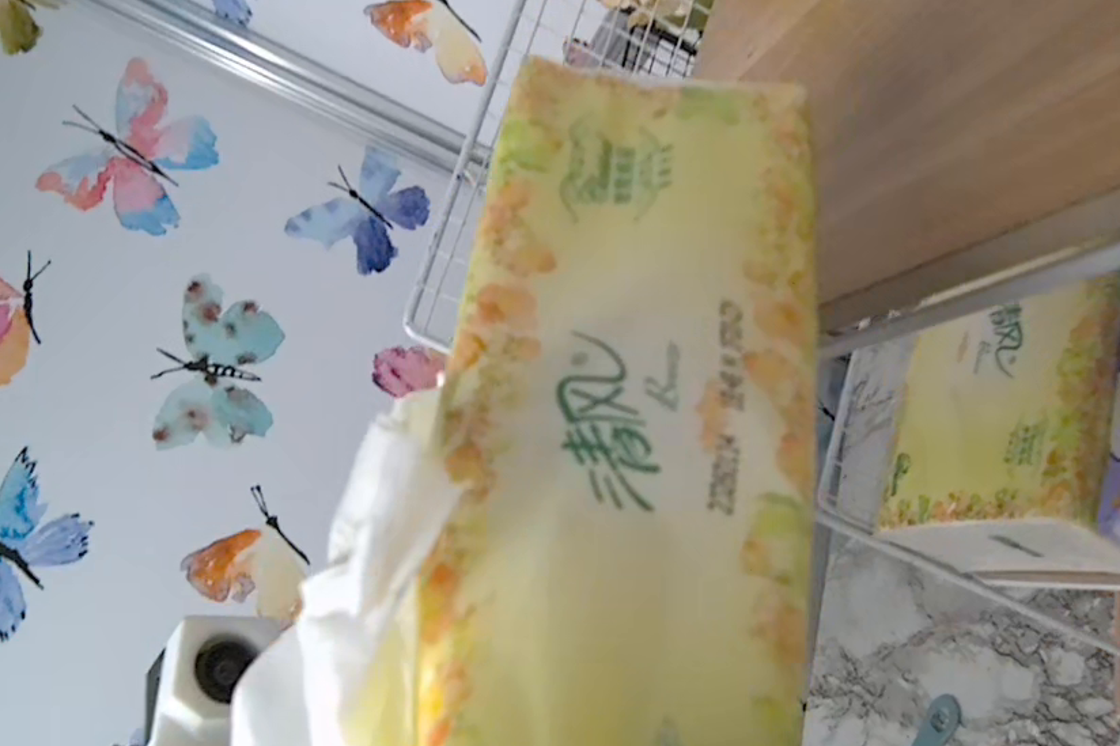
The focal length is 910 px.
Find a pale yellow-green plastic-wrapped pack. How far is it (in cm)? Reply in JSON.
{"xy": [615, 584], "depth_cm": 8.0}
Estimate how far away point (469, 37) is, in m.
0.772
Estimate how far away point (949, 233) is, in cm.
15.0
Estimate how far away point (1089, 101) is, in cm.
13.0
